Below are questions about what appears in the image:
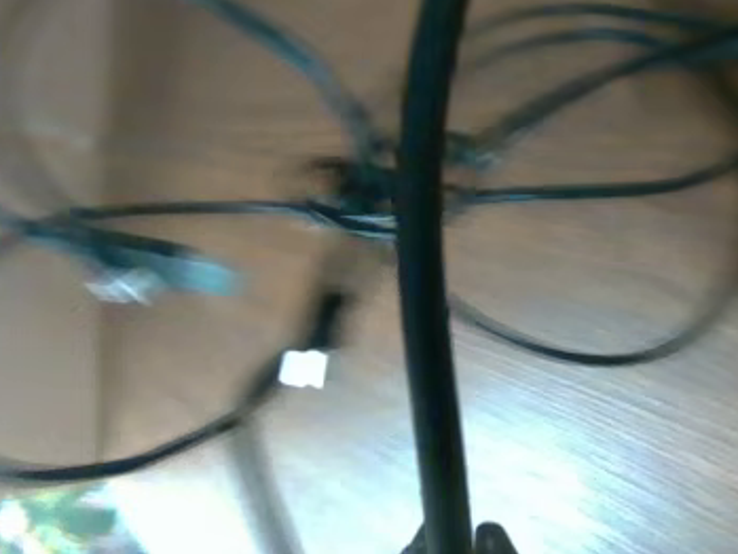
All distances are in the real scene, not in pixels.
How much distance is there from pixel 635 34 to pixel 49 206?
718 mm

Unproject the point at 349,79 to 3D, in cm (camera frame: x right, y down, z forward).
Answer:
(-0.8, -10.1, 36.1)

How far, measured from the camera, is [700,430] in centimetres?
19.1

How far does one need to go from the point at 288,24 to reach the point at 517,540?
0.318m

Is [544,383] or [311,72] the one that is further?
[311,72]

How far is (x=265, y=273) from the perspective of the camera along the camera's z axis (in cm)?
45.1

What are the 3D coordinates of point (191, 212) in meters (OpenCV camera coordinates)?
(-0.136, -0.050, 0.567)

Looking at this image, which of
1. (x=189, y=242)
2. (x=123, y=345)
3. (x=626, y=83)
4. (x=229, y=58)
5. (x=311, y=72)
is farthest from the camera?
(x=123, y=345)

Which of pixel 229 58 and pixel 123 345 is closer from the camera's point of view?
pixel 229 58

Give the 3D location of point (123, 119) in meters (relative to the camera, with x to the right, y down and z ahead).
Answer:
(-0.240, -0.156, 0.732)

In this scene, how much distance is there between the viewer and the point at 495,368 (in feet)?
0.877

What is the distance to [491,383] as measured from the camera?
0.885 feet

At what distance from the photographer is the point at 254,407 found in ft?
1.524

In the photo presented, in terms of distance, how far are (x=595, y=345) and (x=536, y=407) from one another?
0.037m

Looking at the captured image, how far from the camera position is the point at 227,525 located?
0.509 m

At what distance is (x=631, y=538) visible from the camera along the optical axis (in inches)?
8.34

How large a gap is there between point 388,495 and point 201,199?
0.301 metres

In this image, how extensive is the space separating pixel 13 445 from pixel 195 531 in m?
0.338

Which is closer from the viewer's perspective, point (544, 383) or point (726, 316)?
point (726, 316)

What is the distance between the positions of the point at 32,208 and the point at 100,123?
115 mm

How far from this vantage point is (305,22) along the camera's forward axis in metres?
0.404

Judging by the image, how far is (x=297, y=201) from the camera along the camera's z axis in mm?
413

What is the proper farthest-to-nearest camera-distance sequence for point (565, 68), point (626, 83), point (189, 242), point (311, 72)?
point (189, 242), point (311, 72), point (565, 68), point (626, 83)
